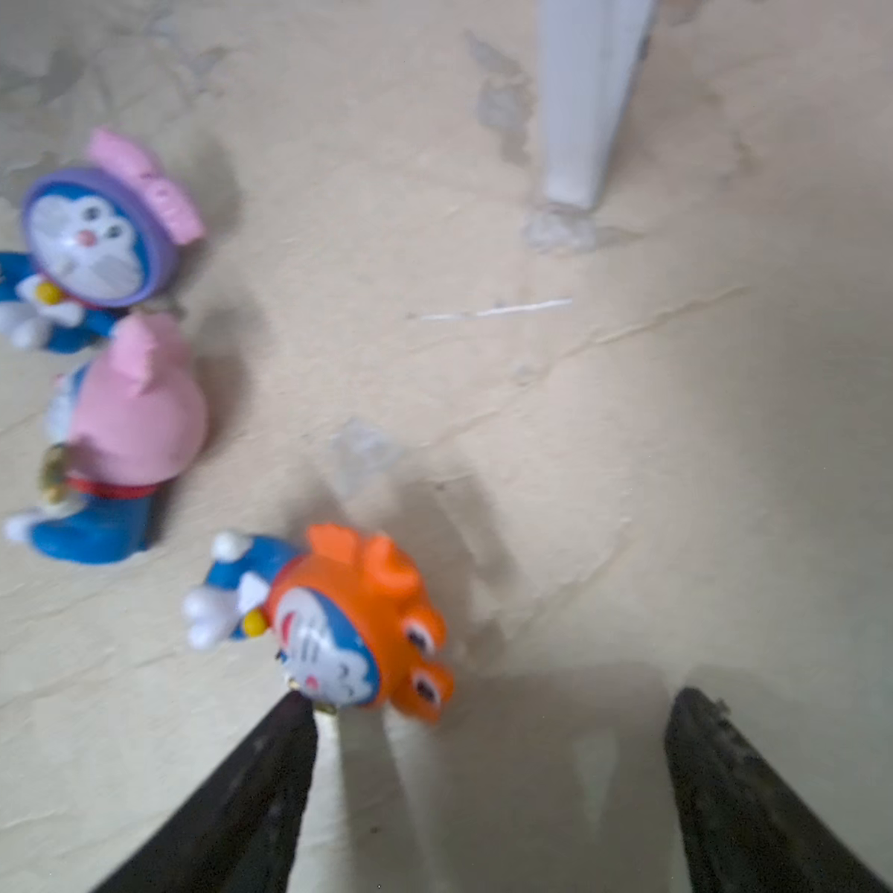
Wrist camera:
Prompt: Cropping slivers off the image's upper edge, which object is lost sooner, the pink-hooded figurine @ (126, 420) or the orange-hooded figurine @ (344, 606)?
Response: The pink-hooded figurine

Prompt: With a gradient filter shading the upper part of the frame, which of the pink-hooded figurine @ (126, 420) or the orange-hooded figurine @ (344, 606) receives heavier shading?
Response: The pink-hooded figurine

Prompt: Suppose someone rolled the pink-hooded figurine @ (126, 420) directly at the orange-hooded figurine @ (344, 606). Would it head toward the left or right of the photo?
Response: Right

Prompt: Seen from behind a backlit sign showing this photo, does the pink-hooded figurine @ (126, 420) appear to the left or right of the orange-hooded figurine @ (344, 606)?
Response: Right

